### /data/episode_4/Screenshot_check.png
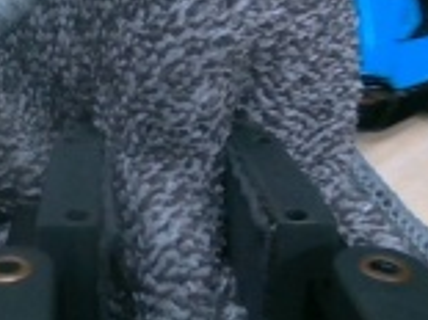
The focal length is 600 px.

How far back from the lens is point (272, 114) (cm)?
approx. 9.9 centimeters
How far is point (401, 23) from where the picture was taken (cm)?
approx. 13.4 centimeters
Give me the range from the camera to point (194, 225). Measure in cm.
approx. 8.7 centimeters
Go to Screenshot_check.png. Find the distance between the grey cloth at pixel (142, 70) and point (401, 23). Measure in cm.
approx. 7.0 centimeters
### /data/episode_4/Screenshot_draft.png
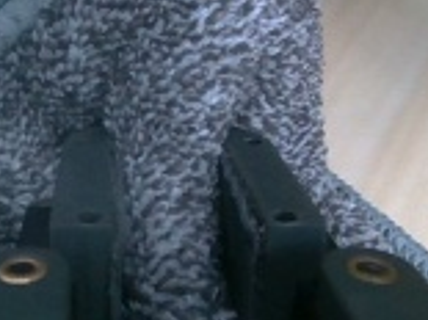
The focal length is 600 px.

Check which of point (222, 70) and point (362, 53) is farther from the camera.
point (362, 53)
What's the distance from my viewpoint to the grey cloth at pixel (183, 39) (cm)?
approx. 9.1 centimeters
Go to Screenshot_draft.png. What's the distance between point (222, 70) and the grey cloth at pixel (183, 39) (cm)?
approx. 0.8 centimeters
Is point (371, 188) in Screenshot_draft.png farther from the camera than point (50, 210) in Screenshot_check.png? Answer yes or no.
yes
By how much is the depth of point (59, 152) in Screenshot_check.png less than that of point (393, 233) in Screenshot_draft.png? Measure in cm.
2.3 centimeters
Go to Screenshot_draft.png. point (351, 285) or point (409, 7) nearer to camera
point (351, 285)
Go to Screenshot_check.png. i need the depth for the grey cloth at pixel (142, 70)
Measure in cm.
approx. 8.6 centimeters
